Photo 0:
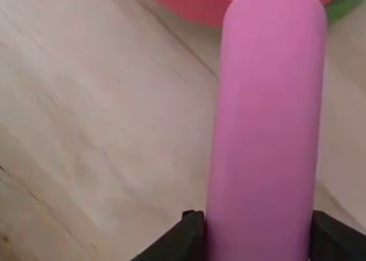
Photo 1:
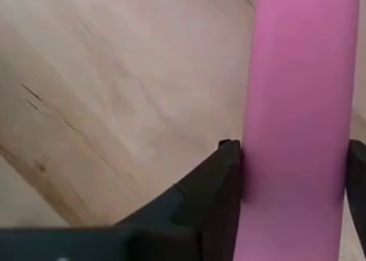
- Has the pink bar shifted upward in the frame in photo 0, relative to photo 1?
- no
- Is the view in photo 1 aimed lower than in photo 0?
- yes
